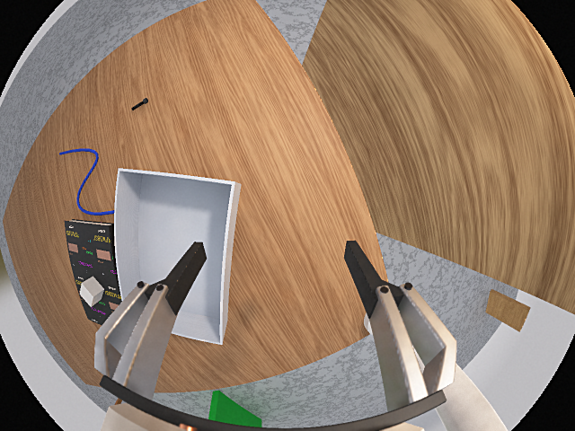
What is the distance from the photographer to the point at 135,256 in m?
0.225

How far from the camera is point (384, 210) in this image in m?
0.636

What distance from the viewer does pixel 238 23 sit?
0.688 ft

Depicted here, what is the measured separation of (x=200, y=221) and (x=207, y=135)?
11.9 cm

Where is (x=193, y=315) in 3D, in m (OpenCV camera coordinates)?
(-0.148, 0.158, 0.253)

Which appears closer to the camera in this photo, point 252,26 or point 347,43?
point 252,26

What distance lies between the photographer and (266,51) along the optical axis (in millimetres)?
226

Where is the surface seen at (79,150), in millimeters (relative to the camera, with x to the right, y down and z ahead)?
(-383, -120, 191)

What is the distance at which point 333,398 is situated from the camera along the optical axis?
1.224m

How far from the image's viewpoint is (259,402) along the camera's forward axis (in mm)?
1121

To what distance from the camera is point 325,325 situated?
0.293 meters

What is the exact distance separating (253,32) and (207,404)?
234.6 cm

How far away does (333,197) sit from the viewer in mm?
267

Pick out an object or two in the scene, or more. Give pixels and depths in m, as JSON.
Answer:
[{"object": "cube", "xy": [92, 291], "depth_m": 0.185}, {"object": "book", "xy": [94, 263], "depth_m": 0.206}, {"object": "bolt", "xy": [140, 103], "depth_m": 0.203}, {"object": "bin", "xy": [165, 234], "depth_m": 0.239}]

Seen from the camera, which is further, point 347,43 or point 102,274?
point 347,43

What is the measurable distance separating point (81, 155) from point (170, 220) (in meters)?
0.251

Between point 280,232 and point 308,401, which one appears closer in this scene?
point 280,232

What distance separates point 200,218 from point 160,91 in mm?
217
